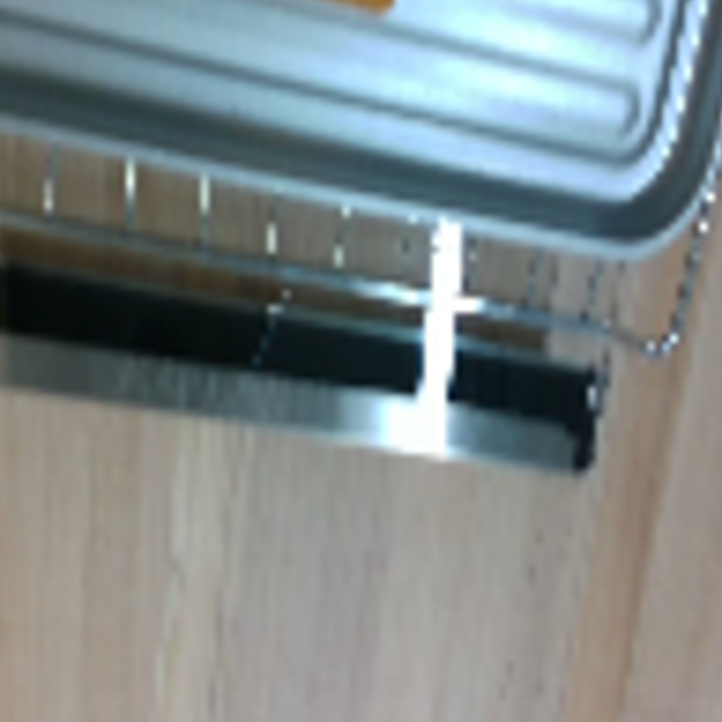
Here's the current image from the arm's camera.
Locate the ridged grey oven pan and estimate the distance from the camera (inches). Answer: (435,85), 13.2 inches
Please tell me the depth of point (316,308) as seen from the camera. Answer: 15.3 inches
